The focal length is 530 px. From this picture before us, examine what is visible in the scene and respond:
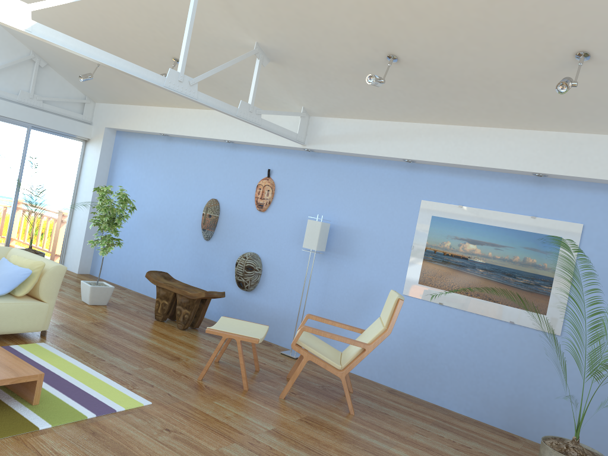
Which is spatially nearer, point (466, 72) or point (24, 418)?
point (24, 418)

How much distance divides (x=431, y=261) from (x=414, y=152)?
3.44 feet

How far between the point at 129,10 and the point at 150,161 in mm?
2558

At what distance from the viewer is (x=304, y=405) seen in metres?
4.16

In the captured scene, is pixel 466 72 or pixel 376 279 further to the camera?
pixel 376 279

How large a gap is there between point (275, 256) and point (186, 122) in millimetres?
2198

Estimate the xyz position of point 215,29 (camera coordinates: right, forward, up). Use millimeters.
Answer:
(-822, 4908, 1851)

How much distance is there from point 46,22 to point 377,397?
5.54 m

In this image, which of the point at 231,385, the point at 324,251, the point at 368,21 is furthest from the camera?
the point at 324,251

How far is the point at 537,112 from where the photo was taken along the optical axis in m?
4.19

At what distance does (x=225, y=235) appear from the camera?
6497 millimetres

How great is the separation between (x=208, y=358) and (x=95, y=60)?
9.03 feet

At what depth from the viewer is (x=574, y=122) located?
413cm

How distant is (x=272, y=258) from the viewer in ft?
19.9

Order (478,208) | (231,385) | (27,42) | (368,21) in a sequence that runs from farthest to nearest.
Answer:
(27,42) → (478,208) → (231,385) → (368,21)

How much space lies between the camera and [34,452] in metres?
2.72

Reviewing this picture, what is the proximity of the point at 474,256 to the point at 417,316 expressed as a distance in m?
0.80

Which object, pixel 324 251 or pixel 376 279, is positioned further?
pixel 324 251

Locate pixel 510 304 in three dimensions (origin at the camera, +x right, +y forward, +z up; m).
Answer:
(1.80, 4.57, -0.67)

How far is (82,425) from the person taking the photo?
3117 mm

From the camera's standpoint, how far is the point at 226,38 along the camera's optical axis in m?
4.98

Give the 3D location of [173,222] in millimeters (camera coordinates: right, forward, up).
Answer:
(-1749, 7035, 75)

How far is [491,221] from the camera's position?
15.5 ft
